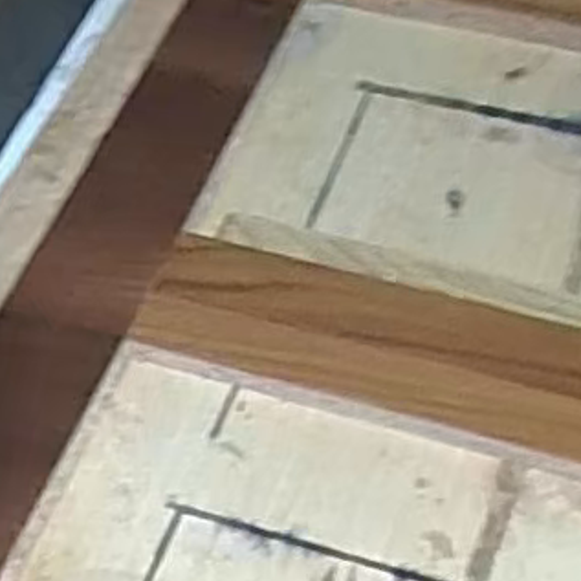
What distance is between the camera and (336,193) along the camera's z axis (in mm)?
543

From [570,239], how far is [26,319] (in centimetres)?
24.2

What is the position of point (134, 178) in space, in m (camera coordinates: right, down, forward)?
(-0.072, -0.052, 0.544)

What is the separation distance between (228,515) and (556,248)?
185 mm

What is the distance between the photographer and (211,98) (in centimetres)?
56.8

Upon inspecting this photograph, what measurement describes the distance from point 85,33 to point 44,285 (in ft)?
0.596

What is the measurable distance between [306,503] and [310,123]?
7.98 inches

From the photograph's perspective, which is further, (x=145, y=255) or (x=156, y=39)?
(x=156, y=39)

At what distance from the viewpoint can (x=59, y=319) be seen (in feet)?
1.637

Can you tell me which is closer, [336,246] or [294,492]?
[294,492]

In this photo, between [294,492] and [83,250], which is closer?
[294,492]

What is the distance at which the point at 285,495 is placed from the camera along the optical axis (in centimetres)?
45.2

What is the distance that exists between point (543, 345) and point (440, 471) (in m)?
0.068

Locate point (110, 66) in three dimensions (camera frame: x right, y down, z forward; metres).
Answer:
(-0.090, -0.113, 0.593)

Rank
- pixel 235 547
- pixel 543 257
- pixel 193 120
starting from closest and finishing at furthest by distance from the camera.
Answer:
pixel 235 547 → pixel 543 257 → pixel 193 120

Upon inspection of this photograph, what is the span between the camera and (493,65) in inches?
22.51

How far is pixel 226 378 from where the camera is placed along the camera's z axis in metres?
0.481

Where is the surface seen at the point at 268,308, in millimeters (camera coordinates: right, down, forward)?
(-9, 8, 487)

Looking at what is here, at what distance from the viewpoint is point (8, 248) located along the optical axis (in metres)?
0.544

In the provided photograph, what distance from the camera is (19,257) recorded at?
0.538 metres

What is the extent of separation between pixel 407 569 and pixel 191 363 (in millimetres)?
127

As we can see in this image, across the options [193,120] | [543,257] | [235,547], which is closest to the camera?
[235,547]

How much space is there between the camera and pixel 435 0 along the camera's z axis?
597 millimetres
